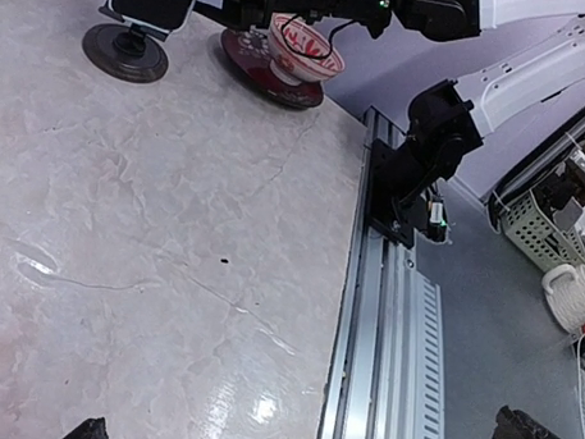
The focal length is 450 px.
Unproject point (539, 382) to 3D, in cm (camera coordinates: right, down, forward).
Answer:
(33.1, 21.8, 51.8)

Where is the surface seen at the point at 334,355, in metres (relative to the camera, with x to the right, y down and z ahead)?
(0.033, 0.106, 0.343)

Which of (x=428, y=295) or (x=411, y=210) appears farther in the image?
(x=411, y=210)

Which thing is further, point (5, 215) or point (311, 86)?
point (311, 86)

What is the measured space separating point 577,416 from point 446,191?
41.5cm

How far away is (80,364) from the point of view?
0.223 meters

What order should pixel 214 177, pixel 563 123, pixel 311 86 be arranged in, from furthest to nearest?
pixel 563 123, pixel 311 86, pixel 214 177

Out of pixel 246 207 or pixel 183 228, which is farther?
pixel 246 207

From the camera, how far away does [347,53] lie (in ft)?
2.262

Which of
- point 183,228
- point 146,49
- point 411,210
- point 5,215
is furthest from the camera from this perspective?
point 411,210

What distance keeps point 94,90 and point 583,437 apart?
74.4 cm

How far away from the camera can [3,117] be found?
28.4cm

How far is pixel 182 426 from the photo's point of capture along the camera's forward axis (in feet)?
0.774

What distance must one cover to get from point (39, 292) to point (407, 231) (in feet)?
1.324

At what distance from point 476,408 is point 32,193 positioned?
0.437m

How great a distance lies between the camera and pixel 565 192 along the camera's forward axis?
819 millimetres

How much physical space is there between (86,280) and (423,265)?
1.227 ft

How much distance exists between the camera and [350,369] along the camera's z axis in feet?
1.124

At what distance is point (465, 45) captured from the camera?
64.9 centimetres

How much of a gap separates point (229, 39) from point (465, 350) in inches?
18.50

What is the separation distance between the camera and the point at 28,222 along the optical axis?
0.832 ft

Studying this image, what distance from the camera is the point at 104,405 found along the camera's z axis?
0.710ft

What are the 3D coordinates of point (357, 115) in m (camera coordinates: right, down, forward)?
(0.111, -0.176, 0.750)
